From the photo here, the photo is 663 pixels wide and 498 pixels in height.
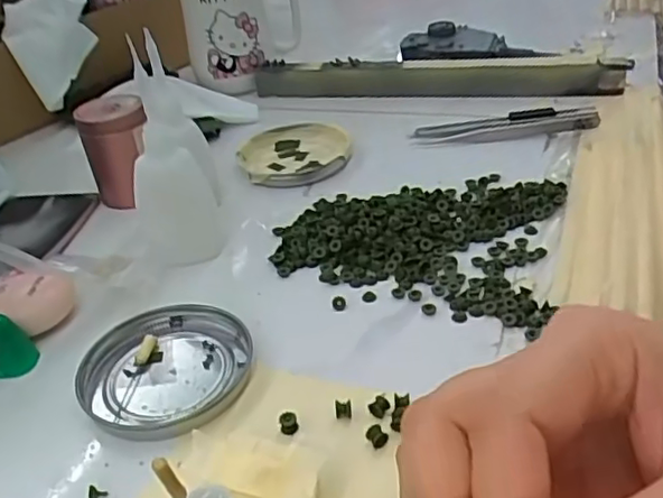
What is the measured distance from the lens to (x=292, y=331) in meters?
0.35

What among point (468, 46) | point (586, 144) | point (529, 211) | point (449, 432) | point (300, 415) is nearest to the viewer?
point (449, 432)

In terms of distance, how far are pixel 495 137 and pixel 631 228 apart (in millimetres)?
141

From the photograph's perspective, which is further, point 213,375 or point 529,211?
point 529,211

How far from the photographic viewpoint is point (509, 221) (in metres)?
0.39

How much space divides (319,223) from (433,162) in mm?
120

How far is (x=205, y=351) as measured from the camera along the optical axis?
0.33 metres

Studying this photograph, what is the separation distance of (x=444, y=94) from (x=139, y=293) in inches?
12.63

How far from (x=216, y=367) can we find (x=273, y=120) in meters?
0.28

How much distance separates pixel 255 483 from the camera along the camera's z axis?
0.752ft

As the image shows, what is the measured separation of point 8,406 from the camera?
1.047 feet

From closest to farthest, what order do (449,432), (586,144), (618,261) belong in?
(449,432), (618,261), (586,144)

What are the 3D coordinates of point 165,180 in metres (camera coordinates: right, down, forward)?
(-0.093, -0.039, 0.387)

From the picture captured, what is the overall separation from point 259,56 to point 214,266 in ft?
0.91

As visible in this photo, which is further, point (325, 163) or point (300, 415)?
point (325, 163)

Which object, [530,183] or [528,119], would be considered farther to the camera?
[528,119]

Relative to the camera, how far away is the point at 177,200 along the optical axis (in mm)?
394

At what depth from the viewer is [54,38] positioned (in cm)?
56.4

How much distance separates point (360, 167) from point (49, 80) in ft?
0.92

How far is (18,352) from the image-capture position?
0.34 metres

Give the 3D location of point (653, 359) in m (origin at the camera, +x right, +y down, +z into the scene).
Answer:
(0.081, 0.028, 0.173)

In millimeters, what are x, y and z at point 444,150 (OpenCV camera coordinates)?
(80, -69, 488)

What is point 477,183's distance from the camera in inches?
17.10
